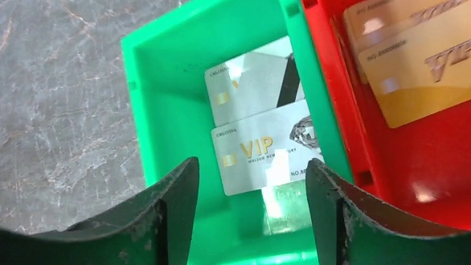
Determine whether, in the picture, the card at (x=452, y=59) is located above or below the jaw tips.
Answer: In the picture, the card at (x=452, y=59) is above the jaw tips.
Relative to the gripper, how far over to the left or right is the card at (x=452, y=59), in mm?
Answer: 121 mm to the right, approximately.
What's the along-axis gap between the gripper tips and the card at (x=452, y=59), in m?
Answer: Something like 0.07 m.
